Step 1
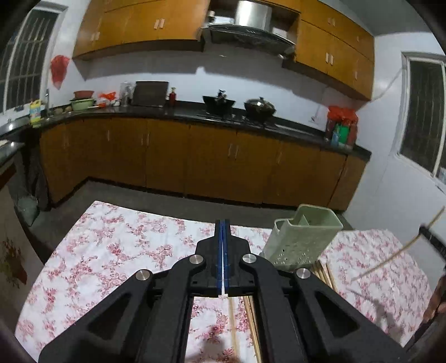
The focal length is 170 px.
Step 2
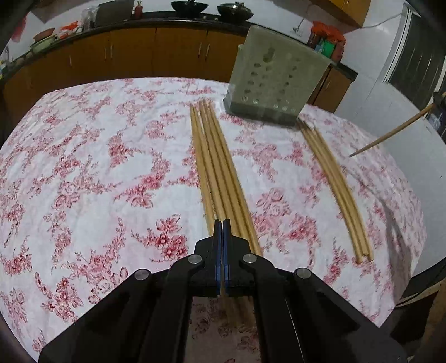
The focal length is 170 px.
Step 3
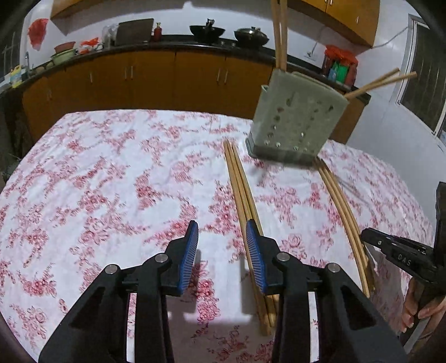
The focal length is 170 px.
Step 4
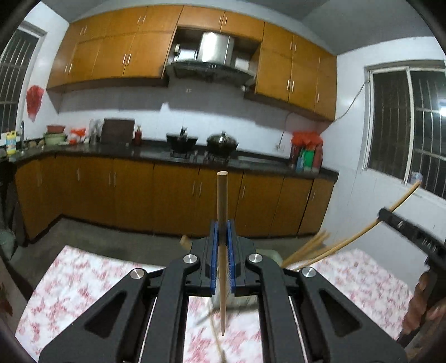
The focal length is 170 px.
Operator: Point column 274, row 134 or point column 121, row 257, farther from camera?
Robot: point column 274, row 134
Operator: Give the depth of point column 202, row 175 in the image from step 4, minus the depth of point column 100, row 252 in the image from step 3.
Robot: 1.30 m
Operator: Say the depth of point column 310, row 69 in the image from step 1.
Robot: 1.32 m
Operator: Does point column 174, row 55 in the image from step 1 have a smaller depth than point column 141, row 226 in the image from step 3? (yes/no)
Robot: no
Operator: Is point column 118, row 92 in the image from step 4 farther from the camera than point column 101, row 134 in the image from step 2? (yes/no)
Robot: yes
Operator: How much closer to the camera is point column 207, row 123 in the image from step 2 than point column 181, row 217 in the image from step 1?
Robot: 1.16 m
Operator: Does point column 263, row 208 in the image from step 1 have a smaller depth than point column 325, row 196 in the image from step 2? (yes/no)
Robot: no
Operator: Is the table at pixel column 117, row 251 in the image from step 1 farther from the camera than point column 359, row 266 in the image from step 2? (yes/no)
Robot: yes
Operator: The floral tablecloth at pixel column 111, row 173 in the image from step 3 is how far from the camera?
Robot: 0.20 m
